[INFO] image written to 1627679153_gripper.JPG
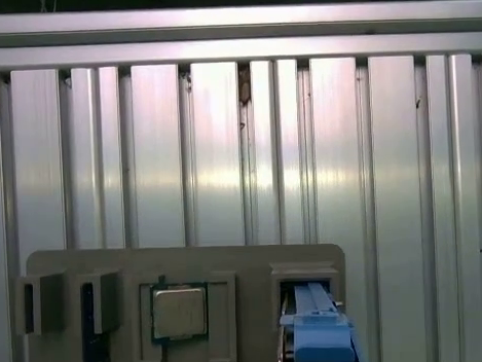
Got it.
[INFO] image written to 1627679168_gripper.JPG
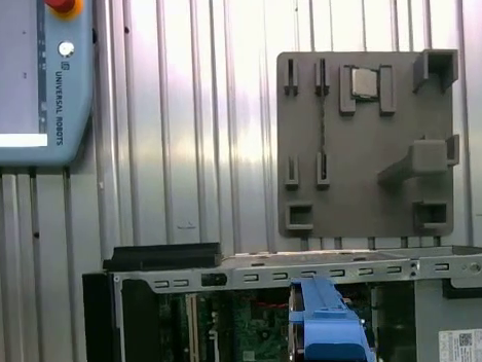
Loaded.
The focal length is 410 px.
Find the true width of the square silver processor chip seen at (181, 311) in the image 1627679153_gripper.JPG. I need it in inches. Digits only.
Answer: 1.3
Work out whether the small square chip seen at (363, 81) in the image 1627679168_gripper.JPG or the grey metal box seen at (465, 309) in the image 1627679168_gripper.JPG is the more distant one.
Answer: small square chip
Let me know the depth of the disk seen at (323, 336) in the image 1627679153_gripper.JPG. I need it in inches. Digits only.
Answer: 4.7
